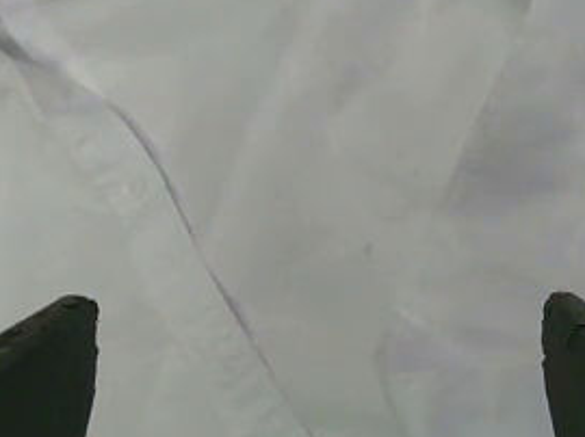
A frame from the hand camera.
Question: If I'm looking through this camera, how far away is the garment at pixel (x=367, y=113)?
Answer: roughly 34.6 centimetres

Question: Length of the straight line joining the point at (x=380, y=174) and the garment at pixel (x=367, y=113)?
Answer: roughly 2.6 centimetres

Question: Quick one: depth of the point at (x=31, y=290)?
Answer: roughly 38.8 centimetres

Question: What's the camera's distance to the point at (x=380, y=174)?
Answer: roughly 34.2 centimetres

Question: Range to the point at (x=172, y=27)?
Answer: roughly 38.5 centimetres

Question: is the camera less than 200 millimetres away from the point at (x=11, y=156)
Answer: no

